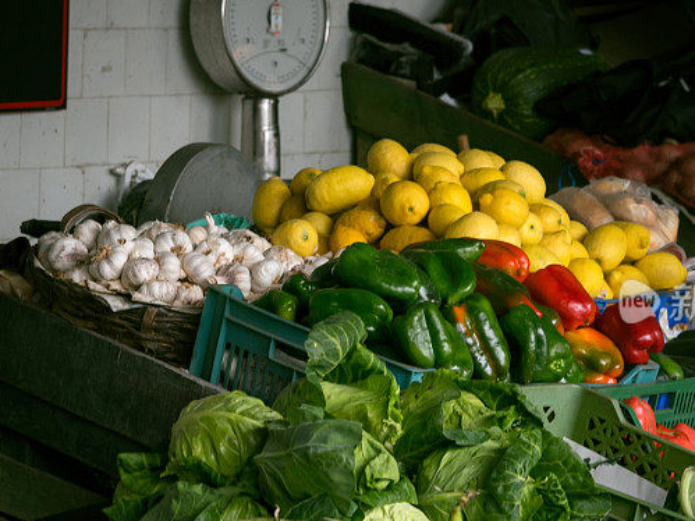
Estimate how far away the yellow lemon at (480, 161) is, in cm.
429.3
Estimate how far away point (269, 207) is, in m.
4.121
